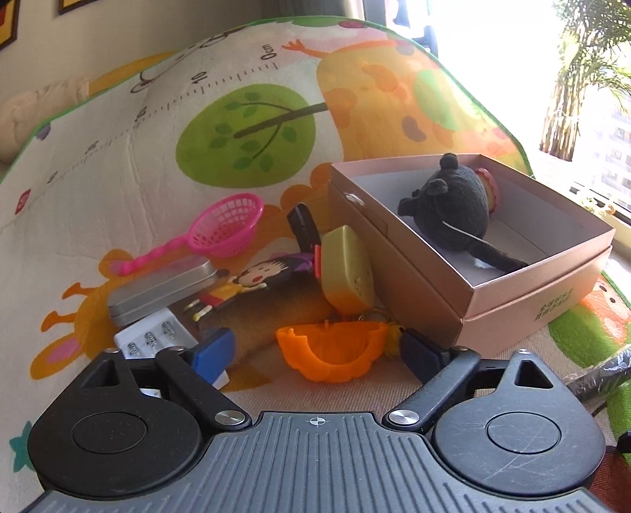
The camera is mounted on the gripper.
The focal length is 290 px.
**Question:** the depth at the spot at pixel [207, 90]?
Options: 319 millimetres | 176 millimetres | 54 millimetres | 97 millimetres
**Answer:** 319 millimetres

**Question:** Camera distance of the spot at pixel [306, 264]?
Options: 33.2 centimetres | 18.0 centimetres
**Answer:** 18.0 centimetres

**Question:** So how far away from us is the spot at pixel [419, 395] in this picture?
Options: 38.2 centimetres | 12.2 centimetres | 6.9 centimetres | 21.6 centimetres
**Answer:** 6.9 centimetres

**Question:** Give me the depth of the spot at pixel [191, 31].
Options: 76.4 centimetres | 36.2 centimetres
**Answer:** 76.4 centimetres

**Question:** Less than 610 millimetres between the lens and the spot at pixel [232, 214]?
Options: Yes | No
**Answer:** Yes

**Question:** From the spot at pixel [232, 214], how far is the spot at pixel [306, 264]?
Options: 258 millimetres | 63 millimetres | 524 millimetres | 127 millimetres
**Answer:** 127 millimetres

